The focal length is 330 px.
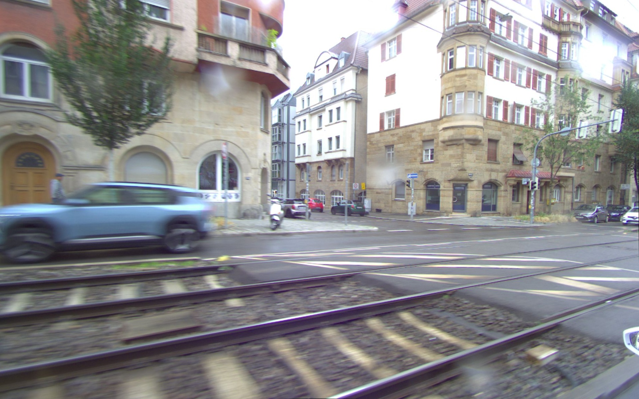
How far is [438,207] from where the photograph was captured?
26549mm

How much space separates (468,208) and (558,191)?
1473cm

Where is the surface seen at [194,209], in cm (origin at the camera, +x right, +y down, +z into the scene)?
(-299, 18, 767)

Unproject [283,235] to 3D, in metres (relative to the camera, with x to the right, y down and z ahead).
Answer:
(-1.28, 1.07, 11.00)

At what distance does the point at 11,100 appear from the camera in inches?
455

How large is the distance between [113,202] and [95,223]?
1.65 feet

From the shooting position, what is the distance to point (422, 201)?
2835 centimetres

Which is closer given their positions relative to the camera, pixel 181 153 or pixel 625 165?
pixel 181 153

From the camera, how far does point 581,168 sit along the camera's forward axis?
116 ft

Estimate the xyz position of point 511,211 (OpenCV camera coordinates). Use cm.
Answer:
(1674, 80, 2889)

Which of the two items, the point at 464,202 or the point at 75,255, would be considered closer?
the point at 75,255

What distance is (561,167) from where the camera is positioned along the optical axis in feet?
104

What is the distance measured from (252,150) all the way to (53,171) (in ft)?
25.3

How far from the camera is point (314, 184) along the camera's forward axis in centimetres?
4358

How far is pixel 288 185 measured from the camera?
51686 millimetres

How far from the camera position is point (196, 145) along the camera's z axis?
14.8 metres

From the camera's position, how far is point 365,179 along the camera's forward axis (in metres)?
34.5

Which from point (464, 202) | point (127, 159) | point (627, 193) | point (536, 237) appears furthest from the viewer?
point (627, 193)

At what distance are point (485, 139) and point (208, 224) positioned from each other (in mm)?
24940

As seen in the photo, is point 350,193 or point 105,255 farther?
point 350,193

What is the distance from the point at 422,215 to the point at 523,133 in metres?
9.69

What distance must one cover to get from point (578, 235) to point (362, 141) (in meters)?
26.4

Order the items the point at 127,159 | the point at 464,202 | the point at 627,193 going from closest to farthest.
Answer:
the point at 127,159 → the point at 464,202 → the point at 627,193
